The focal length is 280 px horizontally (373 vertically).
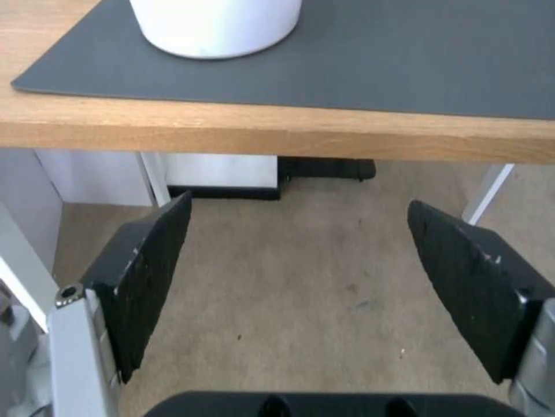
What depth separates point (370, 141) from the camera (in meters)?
0.259

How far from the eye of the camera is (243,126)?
0.254 metres

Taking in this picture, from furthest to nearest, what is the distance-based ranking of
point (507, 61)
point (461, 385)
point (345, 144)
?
1. point (461, 385)
2. point (507, 61)
3. point (345, 144)

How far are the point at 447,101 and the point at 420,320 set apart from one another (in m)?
0.841

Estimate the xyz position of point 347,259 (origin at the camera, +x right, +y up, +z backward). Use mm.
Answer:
(282, -139, -1093)

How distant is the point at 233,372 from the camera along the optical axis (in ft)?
2.840

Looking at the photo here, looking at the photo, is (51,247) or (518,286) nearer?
(518,286)

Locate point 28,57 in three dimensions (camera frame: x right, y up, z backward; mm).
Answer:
(-275, 129, -315)

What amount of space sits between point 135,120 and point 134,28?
14.5 cm

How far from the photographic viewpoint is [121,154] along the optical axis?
1120mm

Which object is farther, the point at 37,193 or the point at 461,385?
the point at 37,193

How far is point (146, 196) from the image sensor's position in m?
1.231

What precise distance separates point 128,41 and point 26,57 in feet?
0.354

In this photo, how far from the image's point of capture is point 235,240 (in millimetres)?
1136

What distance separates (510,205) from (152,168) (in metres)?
1.596

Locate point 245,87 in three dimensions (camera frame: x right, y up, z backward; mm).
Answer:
(-29, 92, -280)

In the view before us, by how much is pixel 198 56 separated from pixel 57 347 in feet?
0.927

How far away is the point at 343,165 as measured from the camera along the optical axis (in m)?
1.344

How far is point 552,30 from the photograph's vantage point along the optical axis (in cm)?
34.0

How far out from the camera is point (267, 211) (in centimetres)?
122.2

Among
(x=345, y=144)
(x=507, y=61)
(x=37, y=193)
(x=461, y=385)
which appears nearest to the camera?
(x=345, y=144)

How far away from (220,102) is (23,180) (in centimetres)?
116.8

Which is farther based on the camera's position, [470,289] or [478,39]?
[478,39]
